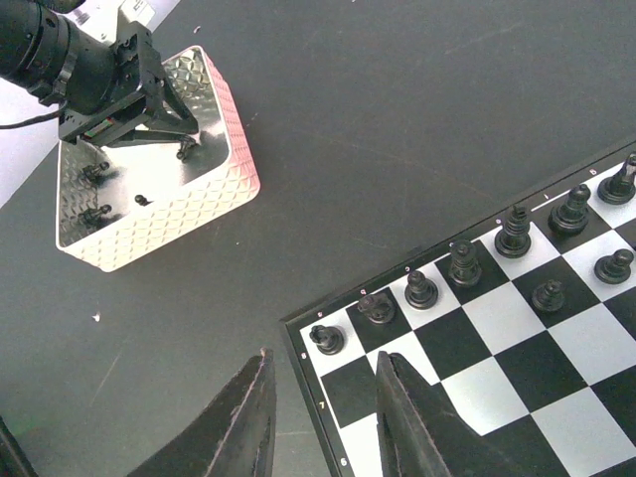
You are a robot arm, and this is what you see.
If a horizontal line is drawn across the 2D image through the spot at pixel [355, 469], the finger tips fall above it.
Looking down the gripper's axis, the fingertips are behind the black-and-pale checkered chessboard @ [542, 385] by 7.5 centimeters.
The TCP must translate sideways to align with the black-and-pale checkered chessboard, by 11.2 centimeters to the right.
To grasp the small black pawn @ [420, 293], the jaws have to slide right.
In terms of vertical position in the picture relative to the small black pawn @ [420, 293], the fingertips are further down.
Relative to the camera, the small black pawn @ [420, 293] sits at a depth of 22.5 centimeters.
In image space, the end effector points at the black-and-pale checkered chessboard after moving down.
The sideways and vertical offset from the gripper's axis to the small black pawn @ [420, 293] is 5.7 centimeters to the right and 5.5 centimeters down.
